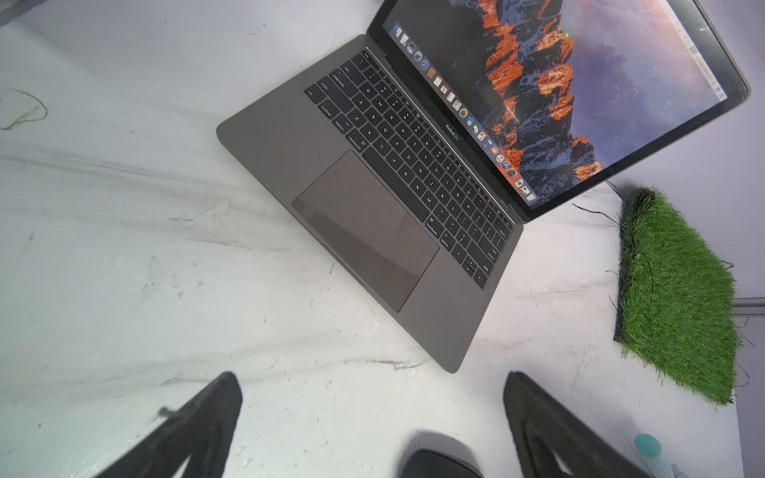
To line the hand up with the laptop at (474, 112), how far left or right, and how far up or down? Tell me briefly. Shift 11.5cm right and 6.7cm up.
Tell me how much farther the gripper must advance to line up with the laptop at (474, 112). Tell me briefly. Roughly 28.1cm.
